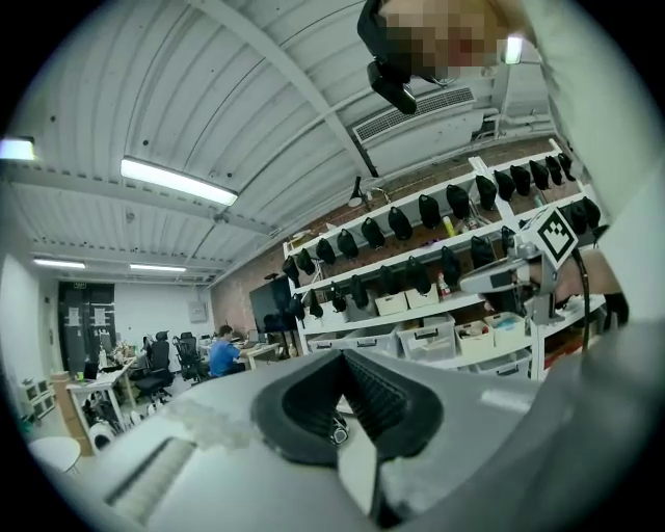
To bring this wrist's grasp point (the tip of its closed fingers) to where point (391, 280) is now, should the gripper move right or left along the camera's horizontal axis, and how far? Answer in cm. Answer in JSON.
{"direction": "right", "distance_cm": 39.0}

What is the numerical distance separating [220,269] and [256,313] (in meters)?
2.310

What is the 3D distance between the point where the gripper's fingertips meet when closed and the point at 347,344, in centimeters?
129.2

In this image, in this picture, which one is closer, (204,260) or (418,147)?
(418,147)

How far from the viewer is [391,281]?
3.645 ft

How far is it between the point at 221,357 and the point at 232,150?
8.579 ft

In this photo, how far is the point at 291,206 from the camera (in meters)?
2.438

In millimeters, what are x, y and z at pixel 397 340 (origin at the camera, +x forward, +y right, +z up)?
(1123, 474, -561)

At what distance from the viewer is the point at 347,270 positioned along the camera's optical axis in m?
2.014

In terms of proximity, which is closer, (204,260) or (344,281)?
(344,281)

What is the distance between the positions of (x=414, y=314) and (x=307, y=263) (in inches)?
39.69

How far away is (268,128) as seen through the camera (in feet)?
3.701

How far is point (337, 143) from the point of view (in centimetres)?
150.3

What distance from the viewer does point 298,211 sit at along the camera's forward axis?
2621 mm

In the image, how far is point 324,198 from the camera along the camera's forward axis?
244.7cm

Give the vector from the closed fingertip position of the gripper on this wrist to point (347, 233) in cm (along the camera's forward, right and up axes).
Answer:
(117.7, 8.2, 35.0)

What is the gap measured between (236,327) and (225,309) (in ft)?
2.445

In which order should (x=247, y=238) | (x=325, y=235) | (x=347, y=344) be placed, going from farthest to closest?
(x=247, y=238), (x=325, y=235), (x=347, y=344)

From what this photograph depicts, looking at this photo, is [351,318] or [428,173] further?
[428,173]

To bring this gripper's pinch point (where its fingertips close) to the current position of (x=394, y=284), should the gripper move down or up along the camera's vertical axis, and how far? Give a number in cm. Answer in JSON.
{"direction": "down", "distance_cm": 6.1}

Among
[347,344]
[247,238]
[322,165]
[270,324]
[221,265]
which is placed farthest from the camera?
[221,265]

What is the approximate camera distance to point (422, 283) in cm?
97.7

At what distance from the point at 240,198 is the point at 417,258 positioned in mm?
2340

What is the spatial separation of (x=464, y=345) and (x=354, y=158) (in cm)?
199.8

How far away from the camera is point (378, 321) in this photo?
1159 mm

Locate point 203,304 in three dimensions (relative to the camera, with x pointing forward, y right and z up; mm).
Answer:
(4013, -4210, -1144)

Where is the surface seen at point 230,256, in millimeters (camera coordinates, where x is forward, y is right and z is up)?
(3548, -2713, 322)
